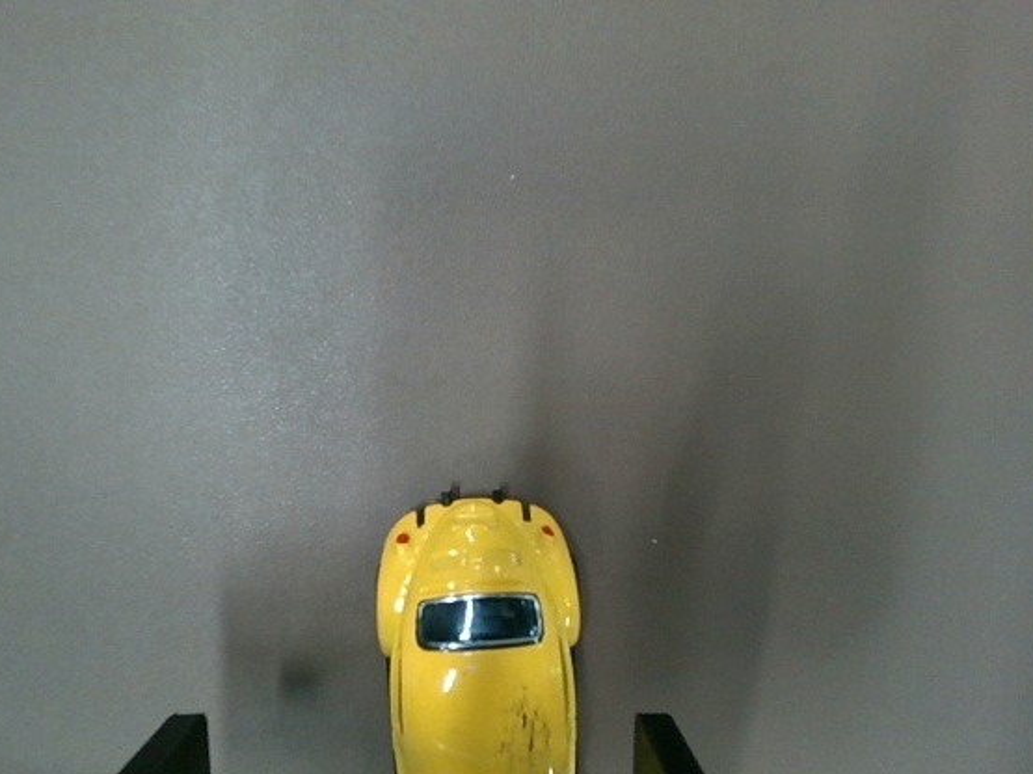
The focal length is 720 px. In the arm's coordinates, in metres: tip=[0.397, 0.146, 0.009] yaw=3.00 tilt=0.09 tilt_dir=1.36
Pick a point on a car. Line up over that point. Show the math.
Car: pixel (482, 715)
Spot straight below the gripper: (424, 727)
Error right in the image ≈ 0.013 m
Error up in the image ≈ 0.014 m
Image right, in the arm's axes = (cos(yaw), sin(yaw)) = (cos(3.00), sin(3.00)) = (-0.990, 0.141)
Image up, in the arm's axes = (-sin(yaw), cos(yaw)) = (-0.141, -0.990)
Move = error right × image right + error up × image up = 0.013 × (-0.990, 0.141) + 0.014 × (-0.141, -0.990) = (-0.015, -0.012) m
New position = tip + move = (0.397, 0.146) + (-0.015, -0.012) = (0.382, 0.134) m
Length of the move = √((-0.015)² + (-0.012)²) = 0.019 m
Lined up before the move (within 0.02 m)? 0.019 < 0.02, so yes
